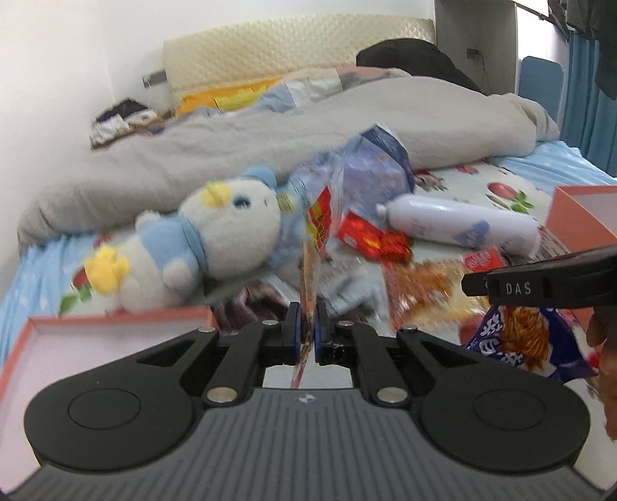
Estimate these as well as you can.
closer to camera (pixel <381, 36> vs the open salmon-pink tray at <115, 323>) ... the open salmon-pink tray at <115, 323>
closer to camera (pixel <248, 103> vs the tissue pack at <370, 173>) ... the tissue pack at <370, 173>
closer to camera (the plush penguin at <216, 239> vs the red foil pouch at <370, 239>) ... the plush penguin
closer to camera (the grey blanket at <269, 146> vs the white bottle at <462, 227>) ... the white bottle
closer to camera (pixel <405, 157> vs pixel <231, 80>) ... pixel <405, 157>
